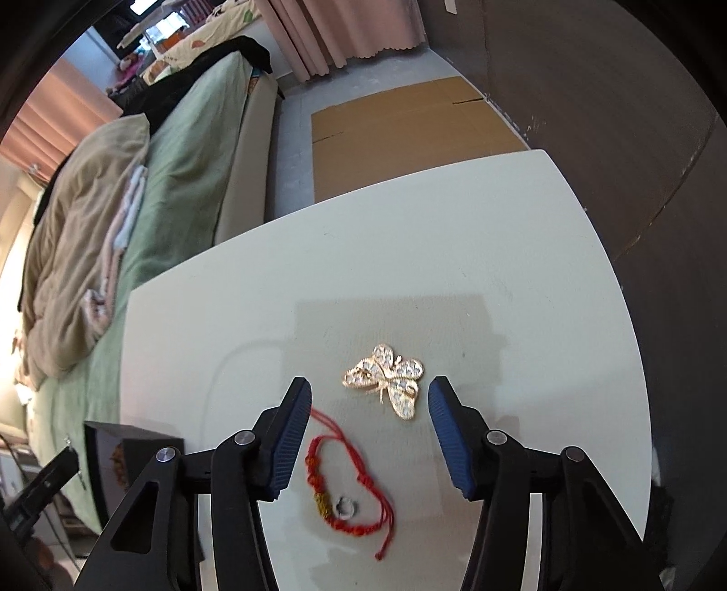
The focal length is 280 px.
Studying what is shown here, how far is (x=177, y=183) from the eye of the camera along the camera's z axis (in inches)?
14.86

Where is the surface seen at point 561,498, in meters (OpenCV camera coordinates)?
(0.048, 0.045, 0.045)

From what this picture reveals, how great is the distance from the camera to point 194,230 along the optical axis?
16.12 inches

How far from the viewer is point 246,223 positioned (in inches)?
23.16

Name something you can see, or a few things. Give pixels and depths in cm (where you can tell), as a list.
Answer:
- gold butterfly brooch (389, 377): 13.9 cm
- red cord bracelet (349, 494)

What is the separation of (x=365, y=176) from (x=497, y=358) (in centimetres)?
76.9

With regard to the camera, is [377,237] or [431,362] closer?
[431,362]

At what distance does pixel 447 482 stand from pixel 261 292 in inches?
6.39

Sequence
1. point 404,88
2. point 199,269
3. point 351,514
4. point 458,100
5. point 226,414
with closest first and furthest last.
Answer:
1. point 351,514
2. point 226,414
3. point 199,269
4. point 458,100
5. point 404,88

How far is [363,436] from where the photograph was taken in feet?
0.446

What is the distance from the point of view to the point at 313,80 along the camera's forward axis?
3.586 ft

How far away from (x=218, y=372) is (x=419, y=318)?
14.1cm

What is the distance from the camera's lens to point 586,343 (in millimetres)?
112

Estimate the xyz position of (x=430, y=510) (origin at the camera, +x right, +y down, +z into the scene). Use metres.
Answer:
(0.032, 0.100, 0.114)

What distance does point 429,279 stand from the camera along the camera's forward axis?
150 millimetres

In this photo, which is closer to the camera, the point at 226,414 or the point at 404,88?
the point at 226,414

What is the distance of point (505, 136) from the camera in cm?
67.4

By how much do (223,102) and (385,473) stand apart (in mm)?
870
